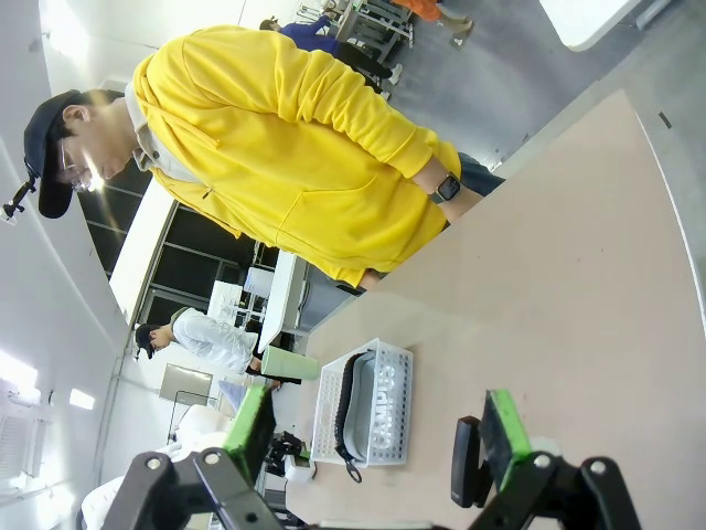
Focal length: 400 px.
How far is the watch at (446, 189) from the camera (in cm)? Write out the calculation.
Physical span: about 5.9 cm
Edges: (436, 203), (456, 178)
Span in the image = sqrt((456 - 436)^2 + (203 - 178)^2) = 32 px
Depth = focal length * physical span / span in the image = 400 * 5.9 / 32 = 73.8 cm
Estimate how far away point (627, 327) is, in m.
0.308
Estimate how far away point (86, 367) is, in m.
3.404
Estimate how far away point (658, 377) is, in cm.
26.2
